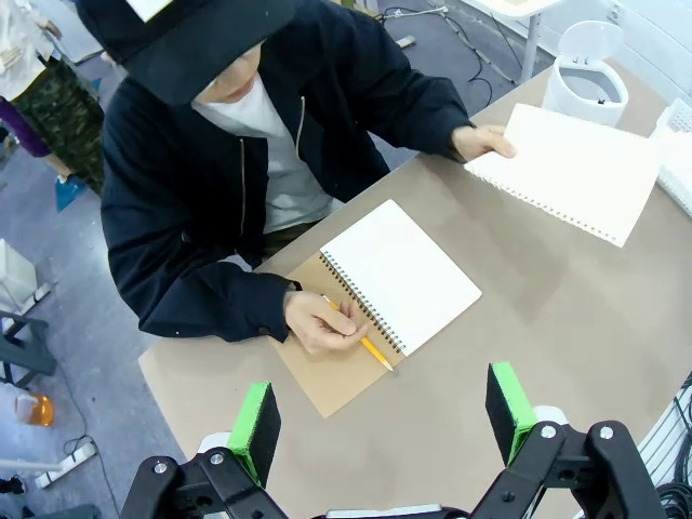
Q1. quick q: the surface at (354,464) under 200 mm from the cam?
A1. No

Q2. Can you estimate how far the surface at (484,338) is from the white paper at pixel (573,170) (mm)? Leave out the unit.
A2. 255

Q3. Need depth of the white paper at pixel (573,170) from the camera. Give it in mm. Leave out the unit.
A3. 388

